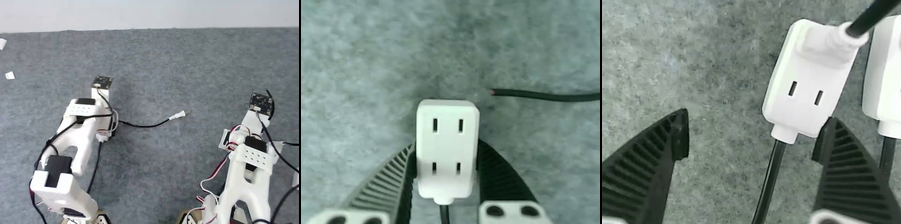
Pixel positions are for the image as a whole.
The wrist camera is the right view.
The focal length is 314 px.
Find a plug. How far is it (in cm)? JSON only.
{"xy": [828, 42], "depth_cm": 11.8}
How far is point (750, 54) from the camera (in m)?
0.160
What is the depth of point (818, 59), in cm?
13.5
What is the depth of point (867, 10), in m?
0.089
